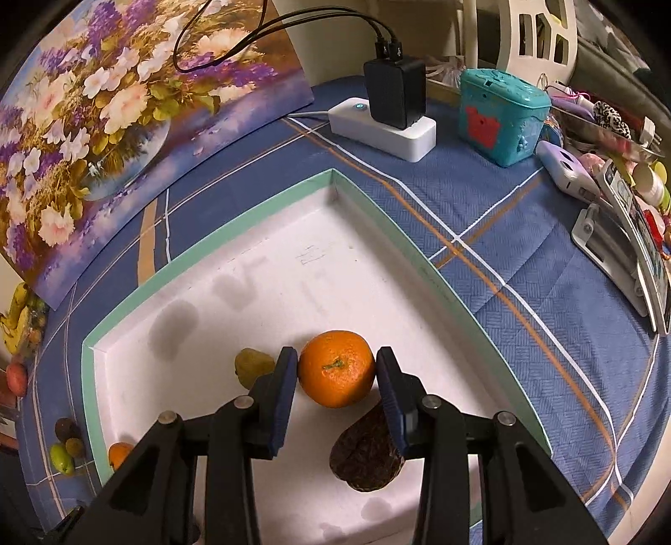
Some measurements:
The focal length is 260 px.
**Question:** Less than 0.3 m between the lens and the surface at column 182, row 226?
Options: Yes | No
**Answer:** Yes

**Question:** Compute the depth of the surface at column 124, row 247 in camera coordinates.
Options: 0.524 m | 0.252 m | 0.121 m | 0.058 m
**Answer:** 0.252 m

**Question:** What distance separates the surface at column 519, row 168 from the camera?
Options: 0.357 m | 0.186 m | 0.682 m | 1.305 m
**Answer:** 0.186 m

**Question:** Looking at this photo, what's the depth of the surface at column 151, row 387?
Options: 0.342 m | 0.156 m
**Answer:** 0.156 m

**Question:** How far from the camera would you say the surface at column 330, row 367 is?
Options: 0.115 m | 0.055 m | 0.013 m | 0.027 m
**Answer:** 0.115 m

